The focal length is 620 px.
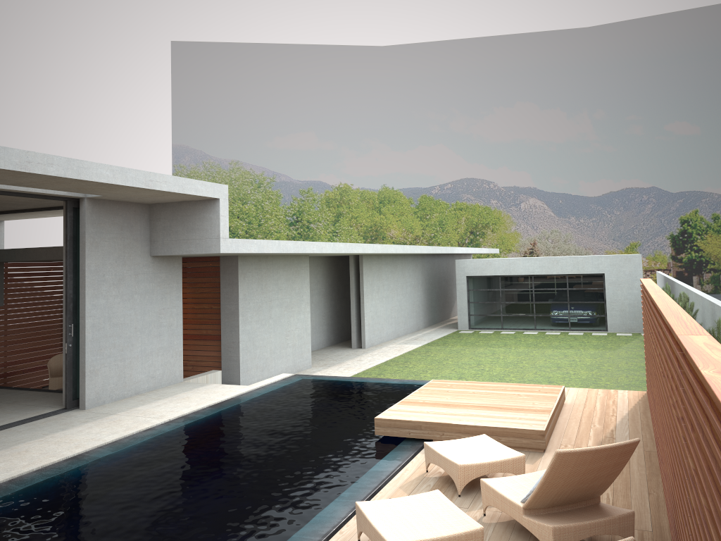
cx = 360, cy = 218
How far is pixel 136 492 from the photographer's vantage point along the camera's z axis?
5.99 meters

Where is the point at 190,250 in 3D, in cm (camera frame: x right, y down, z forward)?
(-291, 55, 1067)

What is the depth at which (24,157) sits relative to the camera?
7.08 meters

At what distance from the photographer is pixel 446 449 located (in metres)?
6.12

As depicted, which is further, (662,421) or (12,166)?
(12,166)

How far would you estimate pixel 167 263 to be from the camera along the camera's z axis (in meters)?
11.4

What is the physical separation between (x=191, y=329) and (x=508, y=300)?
13.8 m

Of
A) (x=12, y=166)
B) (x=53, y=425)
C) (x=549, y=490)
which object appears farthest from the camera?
(x=53, y=425)

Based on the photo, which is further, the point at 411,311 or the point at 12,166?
the point at 411,311

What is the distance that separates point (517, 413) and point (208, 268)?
8.53 meters

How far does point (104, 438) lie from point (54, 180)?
332 centimetres

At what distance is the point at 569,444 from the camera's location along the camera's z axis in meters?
7.07

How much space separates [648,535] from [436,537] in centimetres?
178

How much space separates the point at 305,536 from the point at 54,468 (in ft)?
11.4

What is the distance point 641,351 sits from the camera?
17812mm

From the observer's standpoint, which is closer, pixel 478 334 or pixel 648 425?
pixel 648 425

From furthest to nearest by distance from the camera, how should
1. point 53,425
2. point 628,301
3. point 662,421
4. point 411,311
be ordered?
1. point 411,311
2. point 628,301
3. point 53,425
4. point 662,421

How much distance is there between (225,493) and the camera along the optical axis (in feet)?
19.3

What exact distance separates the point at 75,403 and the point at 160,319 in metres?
2.04

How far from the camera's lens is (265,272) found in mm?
14521

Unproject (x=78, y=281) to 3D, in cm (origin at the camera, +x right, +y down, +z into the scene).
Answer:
(-444, 100, 981)

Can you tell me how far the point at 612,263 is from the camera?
22618 millimetres

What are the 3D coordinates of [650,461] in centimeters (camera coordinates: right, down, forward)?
(299, 250, 641)
